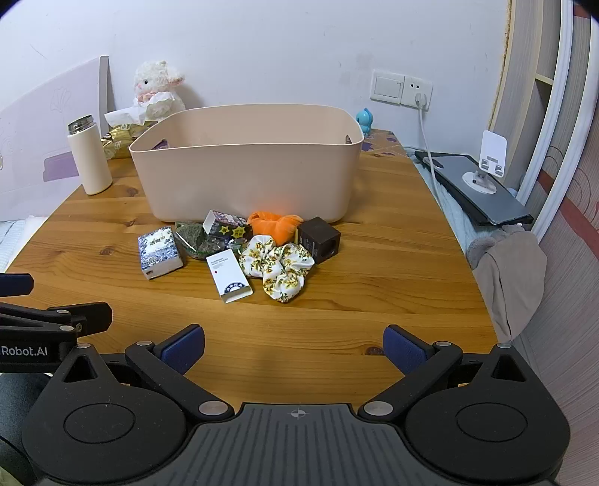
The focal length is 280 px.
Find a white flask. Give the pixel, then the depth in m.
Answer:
(90, 157), 0.393 m

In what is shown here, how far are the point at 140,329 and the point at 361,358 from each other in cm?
21.9

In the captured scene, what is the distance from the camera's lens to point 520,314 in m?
0.449

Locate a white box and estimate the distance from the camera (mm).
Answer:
(229, 276), 285 mm

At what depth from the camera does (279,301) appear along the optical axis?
0.282m

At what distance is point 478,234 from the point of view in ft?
1.747

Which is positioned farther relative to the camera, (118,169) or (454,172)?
(454,172)

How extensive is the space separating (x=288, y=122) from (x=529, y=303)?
619mm

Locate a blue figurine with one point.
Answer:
(364,120)

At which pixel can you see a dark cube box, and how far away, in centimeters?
(318,239), 30.4 centimeters

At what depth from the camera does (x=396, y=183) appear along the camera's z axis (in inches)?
18.84

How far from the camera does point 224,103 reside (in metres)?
0.688

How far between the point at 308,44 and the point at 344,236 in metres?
0.572

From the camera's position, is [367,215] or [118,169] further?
[118,169]

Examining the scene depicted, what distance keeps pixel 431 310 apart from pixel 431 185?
45.0 centimetres

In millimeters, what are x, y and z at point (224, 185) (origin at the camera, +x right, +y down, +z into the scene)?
(-86, -92, 312)

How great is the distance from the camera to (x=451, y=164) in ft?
2.136

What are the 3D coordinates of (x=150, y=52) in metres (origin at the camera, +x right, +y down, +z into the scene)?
(-0.427, -0.612, 0.555)

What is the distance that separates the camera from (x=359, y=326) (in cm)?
26.4

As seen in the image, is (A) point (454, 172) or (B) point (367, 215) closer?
(B) point (367, 215)

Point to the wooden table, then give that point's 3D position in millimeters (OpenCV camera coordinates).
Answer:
[393, 262], at (117, -1, 329)

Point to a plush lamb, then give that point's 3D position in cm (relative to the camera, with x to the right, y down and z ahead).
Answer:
(157, 86), at (-36.2, -45.8, 55.2)

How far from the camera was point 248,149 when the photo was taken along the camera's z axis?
0.277 m
